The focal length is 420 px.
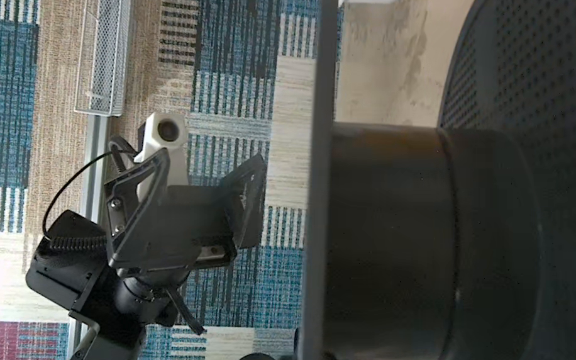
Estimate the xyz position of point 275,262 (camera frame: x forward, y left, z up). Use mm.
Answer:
(794, 21, -136)

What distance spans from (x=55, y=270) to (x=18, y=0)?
1.681ft

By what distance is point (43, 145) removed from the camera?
0.726 meters

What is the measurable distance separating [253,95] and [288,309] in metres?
0.372

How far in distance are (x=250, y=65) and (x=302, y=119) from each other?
5.04 inches

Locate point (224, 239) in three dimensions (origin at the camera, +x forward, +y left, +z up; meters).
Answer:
(0.394, 0.057, -0.048)

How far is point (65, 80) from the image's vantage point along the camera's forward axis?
716mm

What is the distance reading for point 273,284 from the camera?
799 millimetres

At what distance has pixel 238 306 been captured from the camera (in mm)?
798

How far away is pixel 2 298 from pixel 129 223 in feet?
1.929

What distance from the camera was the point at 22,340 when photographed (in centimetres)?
76.3

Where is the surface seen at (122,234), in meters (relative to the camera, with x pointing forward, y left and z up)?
(0.317, 0.118, -0.035)

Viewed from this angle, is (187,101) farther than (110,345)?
Yes

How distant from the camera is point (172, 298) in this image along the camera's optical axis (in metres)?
0.413

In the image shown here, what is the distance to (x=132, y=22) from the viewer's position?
0.714m

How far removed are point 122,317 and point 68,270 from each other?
65 millimetres

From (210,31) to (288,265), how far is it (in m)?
0.417

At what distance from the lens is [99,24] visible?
664 millimetres

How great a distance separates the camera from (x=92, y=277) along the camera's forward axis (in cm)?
40.5
